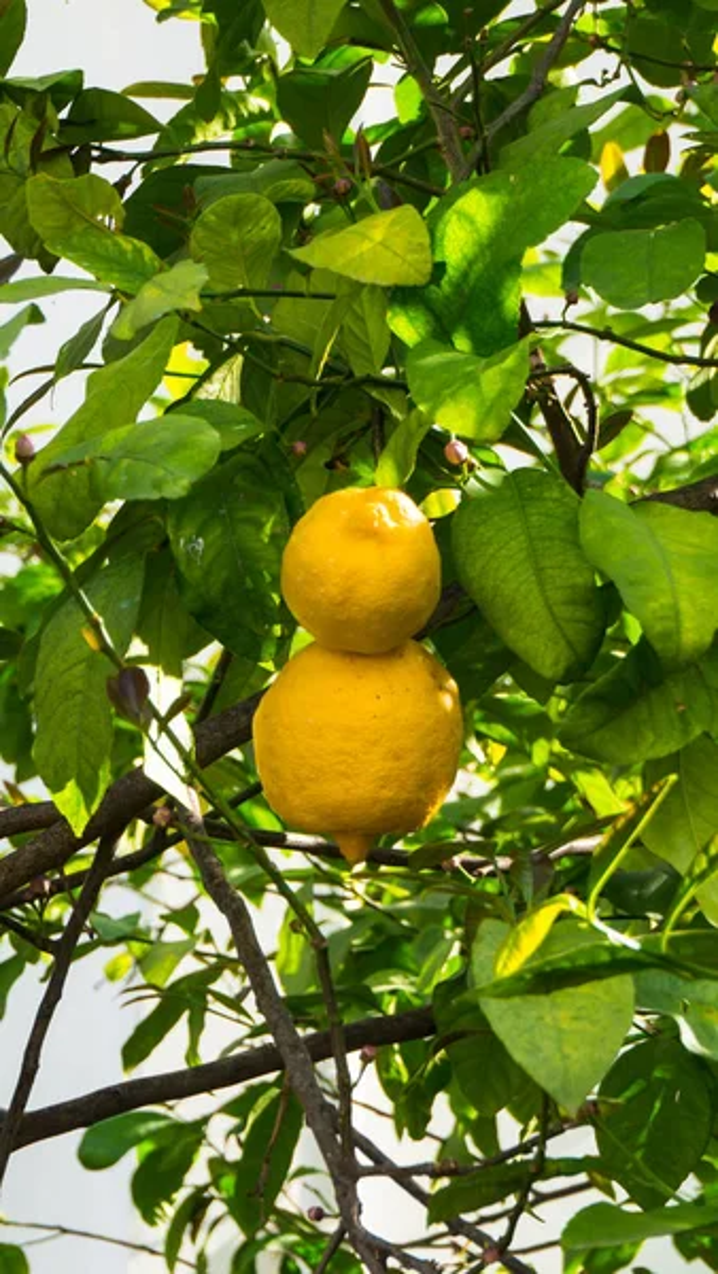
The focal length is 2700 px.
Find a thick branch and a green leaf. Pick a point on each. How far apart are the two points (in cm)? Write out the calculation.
Thick branch: pixel (285, 1041), depth ≈ 101.9 cm
Green leaf: pixel (81, 693), depth ≈ 101.7 cm
Difference across the image ≈ 15.2 cm
Depth difference = 101.9 - 101.7 = 0.2 cm
Distance = √(difference across the image² + depth difference²) = √(15.2² + 0.2²) = 15.2 cm
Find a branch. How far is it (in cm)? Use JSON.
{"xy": [213, 1077], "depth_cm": 130.3}
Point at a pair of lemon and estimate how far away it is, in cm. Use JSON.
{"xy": [362, 676], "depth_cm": 97.8}
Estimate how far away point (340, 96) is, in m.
1.24
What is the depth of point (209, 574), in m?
1.01
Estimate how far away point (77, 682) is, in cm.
101.5
